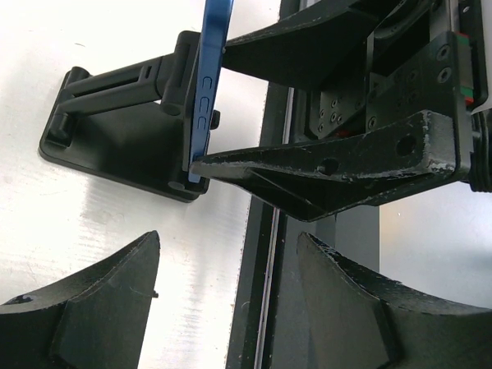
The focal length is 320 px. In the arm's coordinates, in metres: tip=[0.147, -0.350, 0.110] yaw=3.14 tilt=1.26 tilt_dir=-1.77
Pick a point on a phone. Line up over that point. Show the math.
Phone: at (207, 90)
Where the gripper would land: (156, 263)
Offset right in the picture: about -0.025 m, after correcting for the viewing angle (in raw pixels, the point is right of the landing spot)
Offset up in the picture: about 0.055 m
Picture right, in the arm's axes = (cos(yaw), sin(yaw)) = (cos(3.14), sin(3.14)) = (-1.000, 0.002)
Picture up, in the arm's axes = (-sin(yaw), cos(yaw)) = (-0.002, -1.000)
Move = offset right * picture right + offset up * picture up = -0.025 * (-1.000, 0.002) + 0.055 * (-0.002, -1.000) = (0.025, -0.055) m
New position = tip + move = (0.147, -0.350) + (0.025, -0.055) = (0.172, -0.405) m
Distance to move = sqrt(0.025^2 + (-0.055)^2) = 0.060 m
Already lined up (within 0.02 m)? 0.060 >= 0.02, so no
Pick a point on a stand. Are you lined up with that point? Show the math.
Stand: at (122, 140)
Where the gripper would land: (156, 263)
Offset right in the picture: about -0.035 m
Offset up in the picture: about 0.084 m
Picture right, in the arm's axes = (cos(yaw), sin(yaw)) = (cos(3.14), sin(3.14)) = (-1.000, 0.002)
Picture up, in the arm's axes = (-sin(yaw), cos(yaw)) = (-0.002, -1.000)
Move = offset right * picture right + offset up * picture up = -0.035 * (-1.000, 0.002) + 0.084 * (-0.002, -1.000) = (0.035, -0.084) m
New position = tip + move = (0.147, -0.350) + (0.035, -0.084) = (0.182, -0.434) m
Distance to move = sqrt(0.035^2 + (-0.084)^2) = 0.091 m
Lined up (within 0.02 m)? 0.091 >= 0.02, so no
